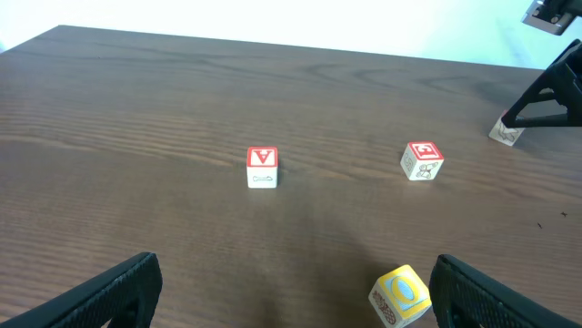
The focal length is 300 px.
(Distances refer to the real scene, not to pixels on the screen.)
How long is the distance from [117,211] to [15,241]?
78mm

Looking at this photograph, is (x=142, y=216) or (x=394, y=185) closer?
(x=142, y=216)

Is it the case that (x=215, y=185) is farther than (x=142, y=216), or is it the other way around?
(x=215, y=185)

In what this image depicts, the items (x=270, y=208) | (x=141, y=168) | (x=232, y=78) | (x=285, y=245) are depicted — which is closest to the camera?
(x=285, y=245)

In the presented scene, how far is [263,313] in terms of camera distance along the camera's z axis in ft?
0.714

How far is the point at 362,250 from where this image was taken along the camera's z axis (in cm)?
26.1

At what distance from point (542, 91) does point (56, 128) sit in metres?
0.568

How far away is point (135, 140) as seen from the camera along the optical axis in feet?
1.146

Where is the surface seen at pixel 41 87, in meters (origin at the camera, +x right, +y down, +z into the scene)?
(-0.365, -0.111, 0.422)

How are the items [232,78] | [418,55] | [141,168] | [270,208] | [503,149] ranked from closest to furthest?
1. [270,208]
2. [141,168]
3. [503,149]
4. [232,78]
5. [418,55]

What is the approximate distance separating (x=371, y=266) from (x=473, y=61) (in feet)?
1.744

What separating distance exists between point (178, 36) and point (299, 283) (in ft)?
1.780

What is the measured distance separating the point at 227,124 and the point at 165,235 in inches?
6.72

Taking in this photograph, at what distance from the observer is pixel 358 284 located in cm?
23.8

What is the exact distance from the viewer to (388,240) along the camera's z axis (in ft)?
0.885

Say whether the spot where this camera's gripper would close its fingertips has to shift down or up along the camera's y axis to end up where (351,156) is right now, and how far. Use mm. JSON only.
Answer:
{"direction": "up", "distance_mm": 44}

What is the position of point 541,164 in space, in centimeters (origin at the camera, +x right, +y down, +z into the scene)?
(30.6, 0.0, 36.0)

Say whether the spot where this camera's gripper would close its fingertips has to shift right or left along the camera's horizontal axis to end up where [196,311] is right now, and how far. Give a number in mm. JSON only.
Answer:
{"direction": "left", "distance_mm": 70}

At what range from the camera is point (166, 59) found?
20.06 inches

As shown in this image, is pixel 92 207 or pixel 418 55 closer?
pixel 92 207

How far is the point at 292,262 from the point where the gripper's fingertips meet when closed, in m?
0.161

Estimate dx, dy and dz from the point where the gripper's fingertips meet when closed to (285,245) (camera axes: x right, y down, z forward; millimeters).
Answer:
(-6, 37, 165)

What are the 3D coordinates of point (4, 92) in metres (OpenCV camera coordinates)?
(-0.405, -0.101, 0.409)

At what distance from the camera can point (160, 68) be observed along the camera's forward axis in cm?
48.3

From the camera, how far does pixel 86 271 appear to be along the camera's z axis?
9.15 inches

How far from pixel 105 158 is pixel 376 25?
502mm

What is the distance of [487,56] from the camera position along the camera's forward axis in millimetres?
575
